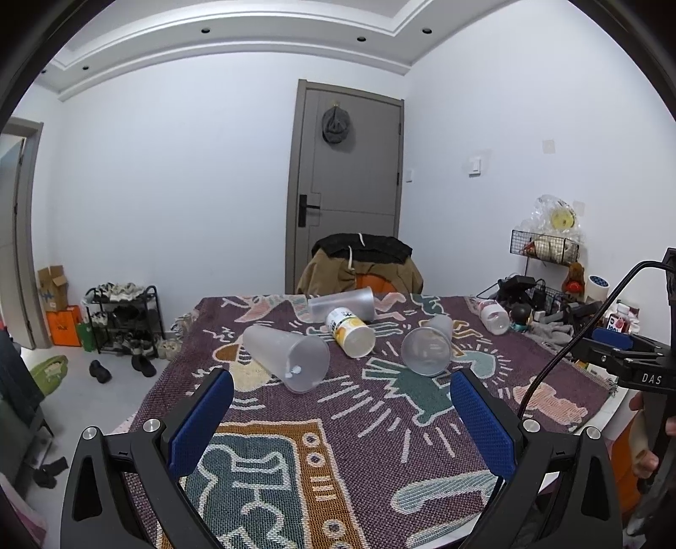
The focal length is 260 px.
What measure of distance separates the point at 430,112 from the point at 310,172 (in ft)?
3.227

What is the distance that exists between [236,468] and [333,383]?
0.679ft

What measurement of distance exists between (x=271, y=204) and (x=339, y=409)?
1675 mm

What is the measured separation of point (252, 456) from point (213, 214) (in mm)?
1759

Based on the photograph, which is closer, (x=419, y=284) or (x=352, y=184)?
(x=419, y=284)

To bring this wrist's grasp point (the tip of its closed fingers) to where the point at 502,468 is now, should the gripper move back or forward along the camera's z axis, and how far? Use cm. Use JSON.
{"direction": "back", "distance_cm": 7.3}

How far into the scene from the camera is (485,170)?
42.63 inches

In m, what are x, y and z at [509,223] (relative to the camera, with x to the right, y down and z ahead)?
(0.785, -0.325, 0.992)

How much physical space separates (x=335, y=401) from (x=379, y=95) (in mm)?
2217

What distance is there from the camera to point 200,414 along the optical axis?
76 mm

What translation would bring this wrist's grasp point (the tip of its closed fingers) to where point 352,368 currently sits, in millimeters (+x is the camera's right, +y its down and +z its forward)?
(22, 93, 303)

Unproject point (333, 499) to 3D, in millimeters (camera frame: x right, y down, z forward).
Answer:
(-7, 197, 192)

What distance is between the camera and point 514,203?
37.06 inches

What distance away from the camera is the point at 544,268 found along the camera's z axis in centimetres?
80.7

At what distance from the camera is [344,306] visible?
606 mm

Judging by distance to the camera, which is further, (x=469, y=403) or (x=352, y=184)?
(x=352, y=184)

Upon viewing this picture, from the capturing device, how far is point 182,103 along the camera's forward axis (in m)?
1.261

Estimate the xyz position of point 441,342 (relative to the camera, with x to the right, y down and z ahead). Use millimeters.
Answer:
(163, 79, 393)

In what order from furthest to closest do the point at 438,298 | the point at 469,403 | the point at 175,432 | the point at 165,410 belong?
the point at 438,298 → the point at 165,410 → the point at 469,403 → the point at 175,432

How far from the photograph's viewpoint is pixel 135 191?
1362 mm

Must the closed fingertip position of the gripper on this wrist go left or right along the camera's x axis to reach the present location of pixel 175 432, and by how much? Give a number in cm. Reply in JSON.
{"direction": "left", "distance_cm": 5.1}

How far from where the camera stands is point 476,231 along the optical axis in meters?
1.213

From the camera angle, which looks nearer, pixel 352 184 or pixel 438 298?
pixel 438 298

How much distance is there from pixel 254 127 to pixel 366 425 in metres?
1.924

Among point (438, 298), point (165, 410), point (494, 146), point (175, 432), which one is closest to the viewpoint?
point (175, 432)

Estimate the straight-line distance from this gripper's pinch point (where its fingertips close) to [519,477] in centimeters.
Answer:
10.0

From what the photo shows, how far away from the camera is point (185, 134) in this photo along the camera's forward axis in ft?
4.467
